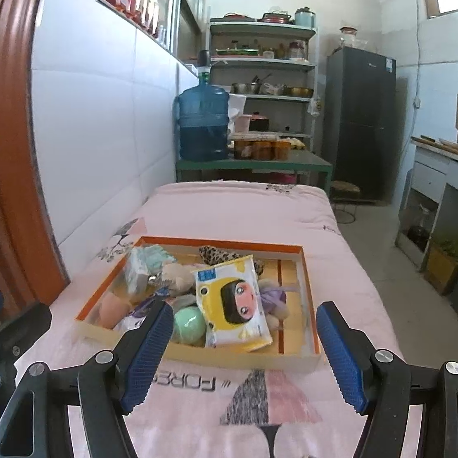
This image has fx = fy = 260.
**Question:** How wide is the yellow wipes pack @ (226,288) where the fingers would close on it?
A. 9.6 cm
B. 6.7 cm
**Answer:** B.

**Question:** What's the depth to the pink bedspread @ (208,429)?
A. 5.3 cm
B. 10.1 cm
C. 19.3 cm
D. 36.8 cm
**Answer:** C.

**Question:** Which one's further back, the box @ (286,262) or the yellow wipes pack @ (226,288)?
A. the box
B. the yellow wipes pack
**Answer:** A.

